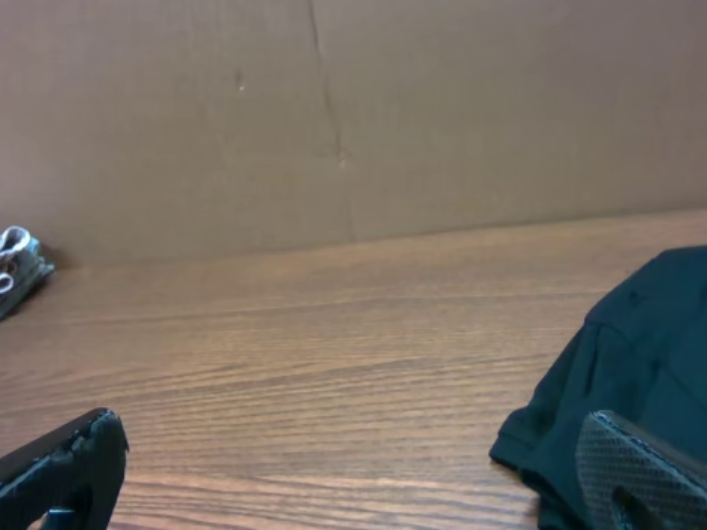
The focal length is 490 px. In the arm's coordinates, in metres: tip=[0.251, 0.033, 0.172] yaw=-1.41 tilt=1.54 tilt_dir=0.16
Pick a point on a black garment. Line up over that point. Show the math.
Black garment: pixel (700, 352)
Going straight down, the gripper lands: below the image
Error right in the image ≈ 0.205 m
Error up in the image ≈ 0.188 m
Image right, in the arm's axes = (cos(yaw), sin(yaw)) = (cos(-1.41), sin(-1.41)) = (0.160, -0.987)
Image up, in the arm's axes = (-sin(yaw), cos(yaw)) = (0.987, 0.160)
Move = error right × image right + error up × image up = 0.205 × (0.160, -0.987) + 0.188 × (0.987, 0.160) = (0.218, -0.172) m
Goal = tip + move = (0.251, 0.033) + (0.218, -0.172) = (0.469, -0.139) m
Distance to move = √(0.218² + (-0.172)²) = 0.278 m
Lined up to begin with (within 0.02 m)? 0.278 ≥ 0.02, so no
